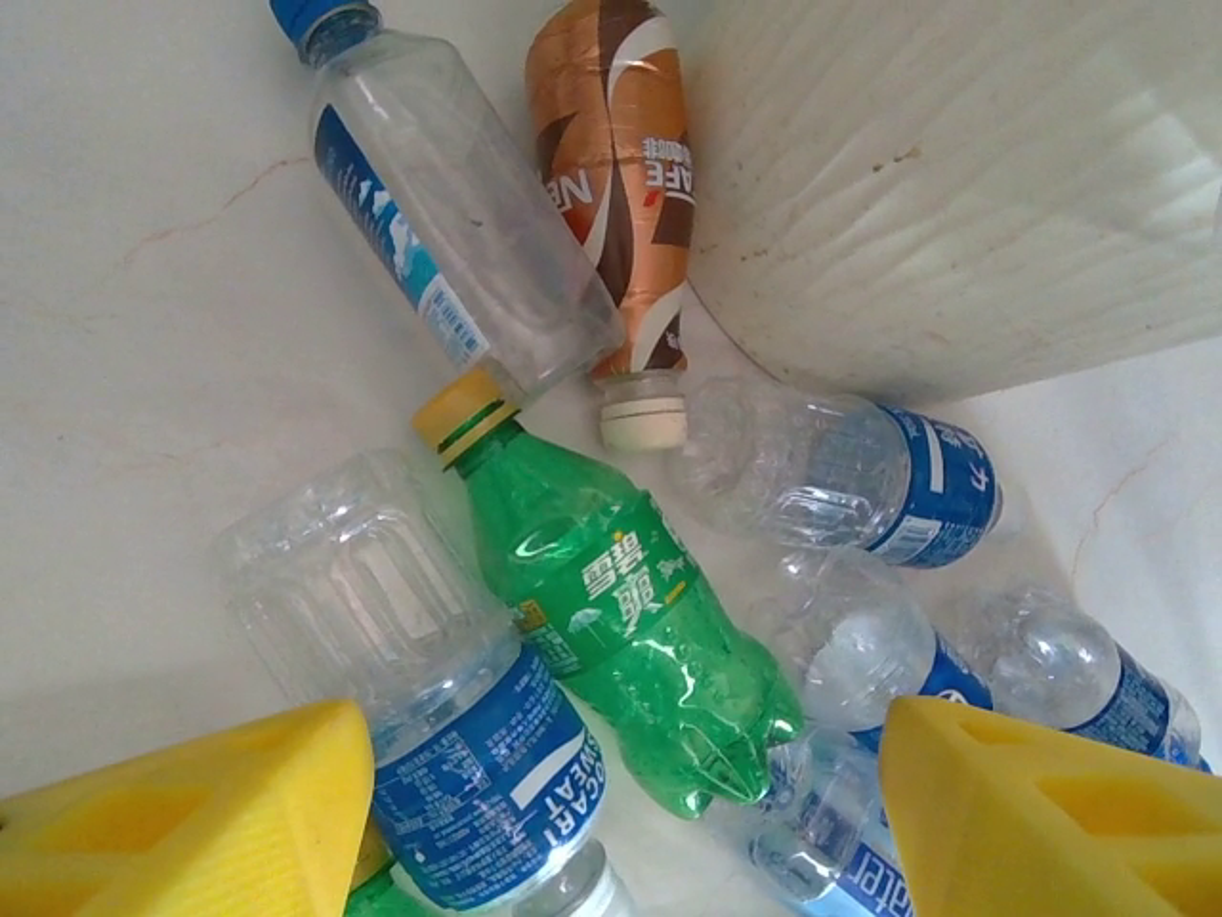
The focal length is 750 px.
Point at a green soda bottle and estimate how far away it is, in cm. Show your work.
Location: (621, 612)
Edge pixels: (450, 384), (762, 797)
Apparent size = √((762 − 450)² + (797 − 384)²) = 518 px
Actual size ≈ 16.4 cm
Distance = focal length × actual size / apparent size = 750 × 16.4 / 518 = 23.7 cm
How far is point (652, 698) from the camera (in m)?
0.232
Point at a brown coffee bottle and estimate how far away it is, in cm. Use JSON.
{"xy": [621, 172], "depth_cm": 26.4}
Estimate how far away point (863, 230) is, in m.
0.247
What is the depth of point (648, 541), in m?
0.232
